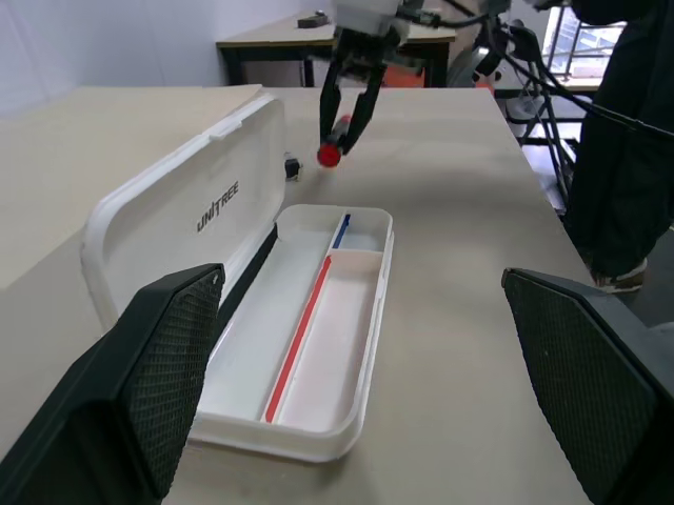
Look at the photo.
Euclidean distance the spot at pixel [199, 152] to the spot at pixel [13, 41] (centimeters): 70.0
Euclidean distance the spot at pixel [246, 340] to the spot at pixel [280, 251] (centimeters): 9.4
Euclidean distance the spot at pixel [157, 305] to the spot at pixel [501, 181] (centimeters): 40.5
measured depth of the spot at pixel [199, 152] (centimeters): 20.1
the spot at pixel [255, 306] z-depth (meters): 0.271
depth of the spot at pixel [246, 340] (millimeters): 246
